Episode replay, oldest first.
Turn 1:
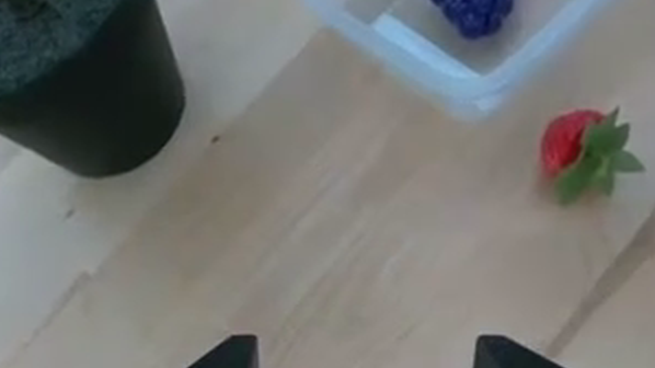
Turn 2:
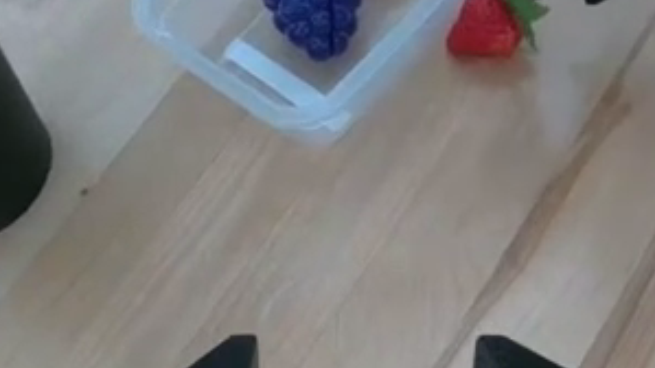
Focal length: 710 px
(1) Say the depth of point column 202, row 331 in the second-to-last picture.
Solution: That's 31.4cm.
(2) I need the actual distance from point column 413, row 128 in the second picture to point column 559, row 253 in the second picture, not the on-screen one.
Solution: Around 8.7cm, point to point.
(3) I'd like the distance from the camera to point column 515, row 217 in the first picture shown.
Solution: That's 30.9cm.
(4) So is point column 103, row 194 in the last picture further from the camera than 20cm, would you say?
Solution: yes
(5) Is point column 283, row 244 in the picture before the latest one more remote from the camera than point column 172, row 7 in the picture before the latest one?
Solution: no
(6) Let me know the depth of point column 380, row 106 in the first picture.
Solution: Close to 35.0cm.
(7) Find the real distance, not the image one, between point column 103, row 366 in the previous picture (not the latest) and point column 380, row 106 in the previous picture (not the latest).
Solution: Approximately 17.9cm.
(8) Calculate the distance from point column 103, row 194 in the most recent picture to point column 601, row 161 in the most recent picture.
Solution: Around 23.0cm.
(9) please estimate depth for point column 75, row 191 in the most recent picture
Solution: Roughly 34.7cm from the viewpoint.
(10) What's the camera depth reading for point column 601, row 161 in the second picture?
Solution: Somewhere near 31.0cm.
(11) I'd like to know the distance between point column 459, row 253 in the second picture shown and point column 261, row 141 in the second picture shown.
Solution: Just about 10.9cm.
